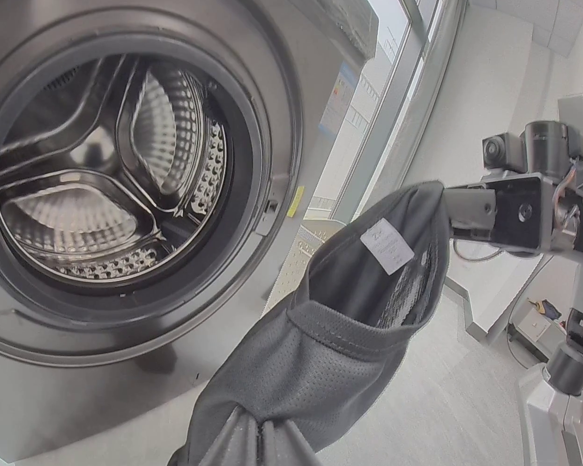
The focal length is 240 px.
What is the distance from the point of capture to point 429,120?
6.940 feet

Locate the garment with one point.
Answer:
(329,337)

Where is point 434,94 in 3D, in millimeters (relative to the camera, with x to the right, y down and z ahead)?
(1273, -1240, 1909)

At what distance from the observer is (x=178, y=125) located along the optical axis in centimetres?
48.3

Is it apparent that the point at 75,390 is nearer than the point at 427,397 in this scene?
Yes

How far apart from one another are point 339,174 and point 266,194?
1725 millimetres

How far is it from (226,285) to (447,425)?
3.173 ft

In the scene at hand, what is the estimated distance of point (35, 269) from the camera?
180mm

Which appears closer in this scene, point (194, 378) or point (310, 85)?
point (310, 85)

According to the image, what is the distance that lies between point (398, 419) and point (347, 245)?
2.658 ft

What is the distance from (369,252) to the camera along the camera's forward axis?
153mm

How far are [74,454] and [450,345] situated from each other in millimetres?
1712

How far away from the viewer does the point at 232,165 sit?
0.346m

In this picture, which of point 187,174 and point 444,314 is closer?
point 187,174

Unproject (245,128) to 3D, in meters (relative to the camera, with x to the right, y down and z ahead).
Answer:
(-0.051, -0.125, 0.278)

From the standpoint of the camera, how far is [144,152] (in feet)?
1.470

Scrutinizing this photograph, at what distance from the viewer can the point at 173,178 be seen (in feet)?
1.775

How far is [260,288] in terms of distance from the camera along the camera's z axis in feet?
1.560
